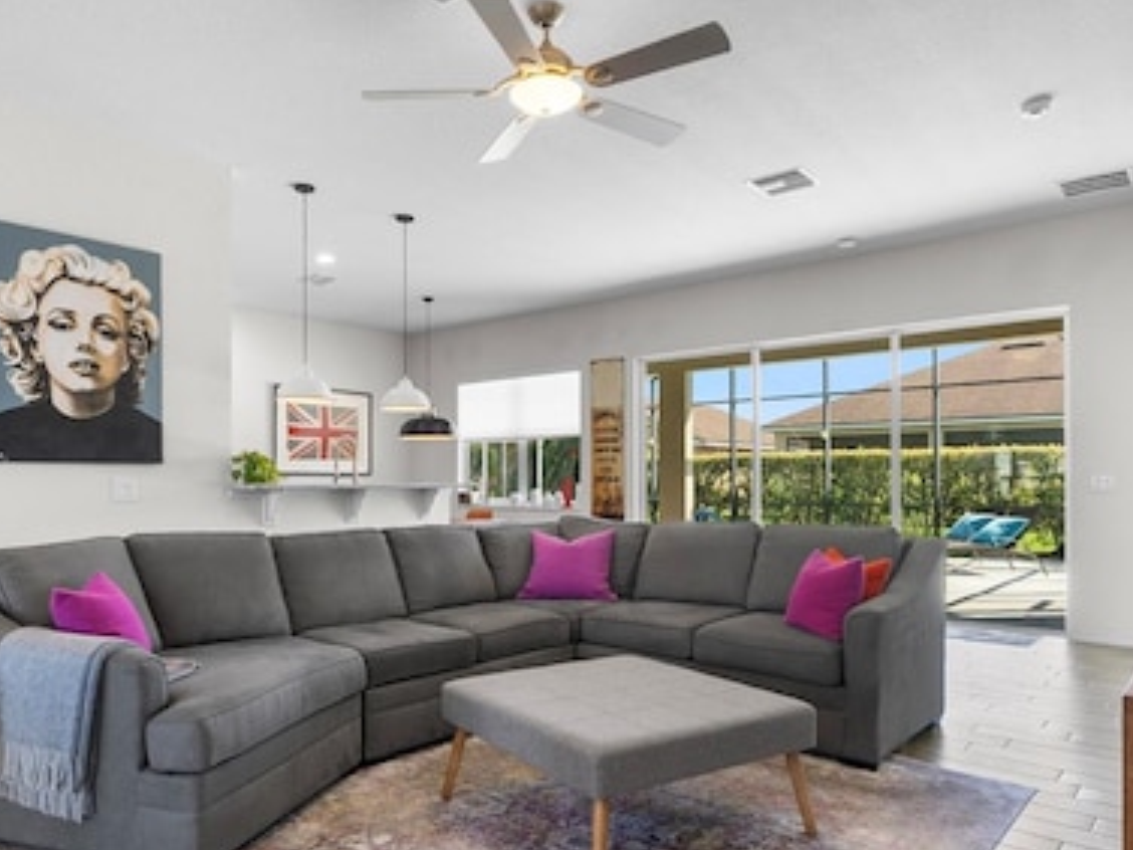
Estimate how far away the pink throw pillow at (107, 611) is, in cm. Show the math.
Endpoints: (48, 610), (152, 635)
True size ≈ 35.2 cm
Apparent size = √((152 - 48)² + (635 - 610)²) = 107 px
Focal length ≈ 840 px
Depth = focal length × true size / apparent size = 840 × 35.2 / 107 = 276.3 cm
